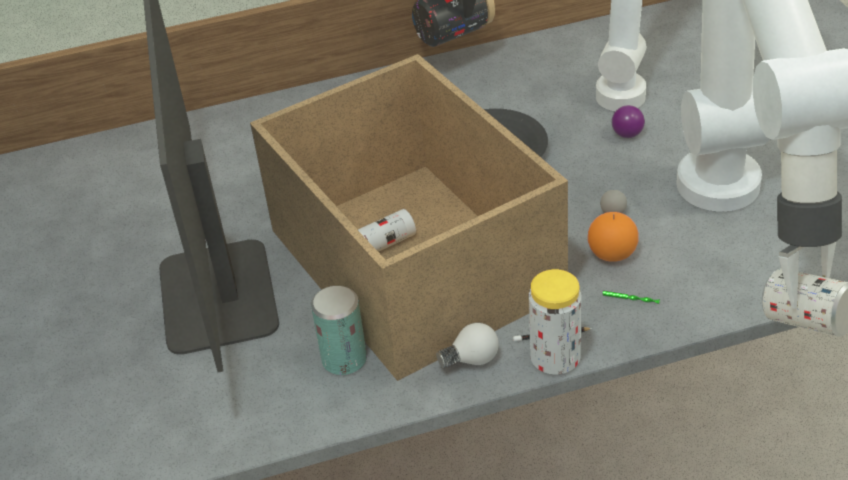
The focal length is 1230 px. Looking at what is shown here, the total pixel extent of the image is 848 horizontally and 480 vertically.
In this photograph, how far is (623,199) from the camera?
1.956m

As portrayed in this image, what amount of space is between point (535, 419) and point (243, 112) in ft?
3.419

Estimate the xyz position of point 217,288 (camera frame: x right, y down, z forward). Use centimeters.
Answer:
(-32.0, 7.5, 191.0)

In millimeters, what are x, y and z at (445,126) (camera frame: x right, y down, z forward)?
(34, -181, 1967)

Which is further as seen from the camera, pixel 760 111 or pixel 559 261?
pixel 559 261

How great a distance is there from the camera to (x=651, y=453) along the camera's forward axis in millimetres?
2741

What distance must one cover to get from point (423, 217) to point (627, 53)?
1.507 ft

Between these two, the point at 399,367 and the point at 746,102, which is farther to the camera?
the point at 746,102

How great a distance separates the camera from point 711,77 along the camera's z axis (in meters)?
1.857

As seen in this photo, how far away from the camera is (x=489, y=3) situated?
7.277 feet

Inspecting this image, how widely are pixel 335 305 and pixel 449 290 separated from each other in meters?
0.159

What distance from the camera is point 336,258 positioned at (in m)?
1.767

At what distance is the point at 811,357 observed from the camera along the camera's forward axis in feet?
9.561

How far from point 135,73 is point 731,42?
41.12 inches

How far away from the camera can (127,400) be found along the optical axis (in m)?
1.765

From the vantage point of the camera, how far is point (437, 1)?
2.182 m

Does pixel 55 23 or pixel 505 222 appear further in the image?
pixel 55 23
